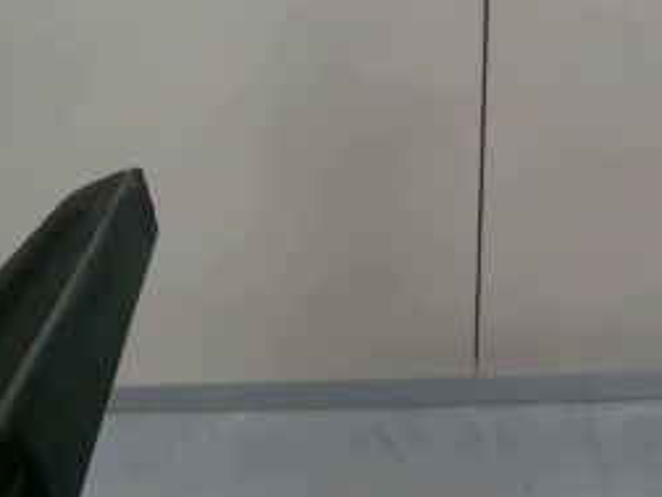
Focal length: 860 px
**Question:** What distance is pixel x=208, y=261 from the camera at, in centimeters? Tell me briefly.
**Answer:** Pixel x=208, y=261 has a depth from the camera of 68.6 centimeters.

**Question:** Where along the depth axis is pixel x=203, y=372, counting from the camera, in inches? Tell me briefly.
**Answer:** Seen from the camera, pixel x=203, y=372 lies at a depth of 30.8 inches.

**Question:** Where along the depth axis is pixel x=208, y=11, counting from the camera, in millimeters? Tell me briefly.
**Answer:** Looking through the camera, pixel x=208, y=11 is about 532 millimeters away.

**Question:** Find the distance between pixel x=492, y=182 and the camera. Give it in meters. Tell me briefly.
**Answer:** The depth of pixel x=492, y=182 is 0.622 meters.

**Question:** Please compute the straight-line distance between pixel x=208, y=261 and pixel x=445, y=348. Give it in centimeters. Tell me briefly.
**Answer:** As the crow flies, pixel x=208, y=261 to pixel x=445, y=348 is 22.4 centimeters.

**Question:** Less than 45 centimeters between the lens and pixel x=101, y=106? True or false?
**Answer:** False

